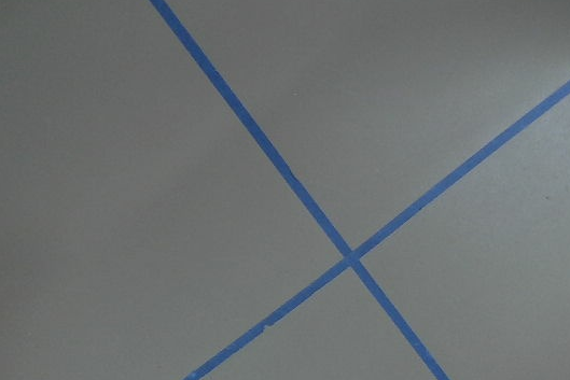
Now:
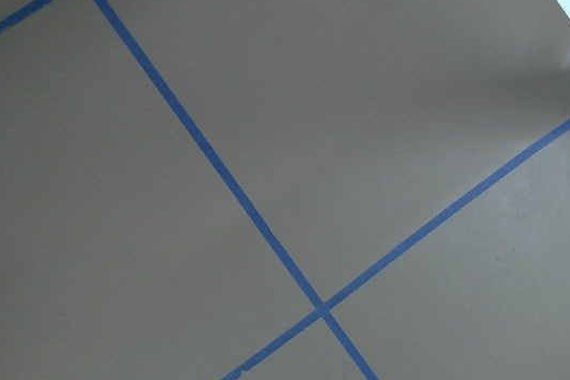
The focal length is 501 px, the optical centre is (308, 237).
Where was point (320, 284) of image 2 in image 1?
[349, 231]
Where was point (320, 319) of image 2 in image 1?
[349, 268]
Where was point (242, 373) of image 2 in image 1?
[266, 327]
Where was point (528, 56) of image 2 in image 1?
out of view
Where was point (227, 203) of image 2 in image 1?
[243, 142]
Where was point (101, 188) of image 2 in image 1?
[102, 128]
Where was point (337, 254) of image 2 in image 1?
[367, 196]
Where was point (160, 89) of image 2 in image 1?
[160, 11]
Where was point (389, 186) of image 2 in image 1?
[425, 117]
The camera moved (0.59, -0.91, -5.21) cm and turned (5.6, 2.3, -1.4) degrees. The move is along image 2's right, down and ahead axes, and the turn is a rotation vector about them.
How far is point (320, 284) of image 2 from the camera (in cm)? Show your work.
Same point in image 1: (349, 231)
Lens distortion: small
Corrected for the turn = (349, 231) rotated by (-5.6, -2.3, 1.4) degrees = (328, 281)
Disparity in x = 328 − 320 = 8 px, too small to triangulate
Estimated depth ≈ 52.0 cm
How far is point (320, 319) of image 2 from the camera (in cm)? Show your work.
Same point in image 1: (349, 268)
Lens distortion: small
Corrected for the turn = (349, 268) rotated by (-5.6, -2.3, 1.4) degrees = (328, 318)
Disparity in x = 328 − 320 = 8 px, too small to triangulate
Estimated depth ≈ 52.2 cm
